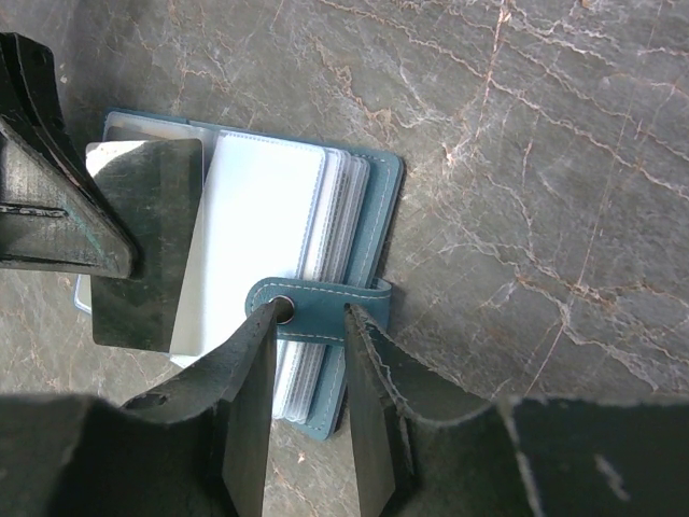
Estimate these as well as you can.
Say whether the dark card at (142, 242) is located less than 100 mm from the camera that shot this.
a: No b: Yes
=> a
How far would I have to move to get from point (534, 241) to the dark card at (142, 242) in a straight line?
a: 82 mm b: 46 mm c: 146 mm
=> c
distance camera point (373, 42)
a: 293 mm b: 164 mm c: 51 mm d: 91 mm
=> b
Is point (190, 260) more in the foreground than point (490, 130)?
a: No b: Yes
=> a
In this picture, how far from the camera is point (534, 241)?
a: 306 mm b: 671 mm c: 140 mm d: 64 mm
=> c
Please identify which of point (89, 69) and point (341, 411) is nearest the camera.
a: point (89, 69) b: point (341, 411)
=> b
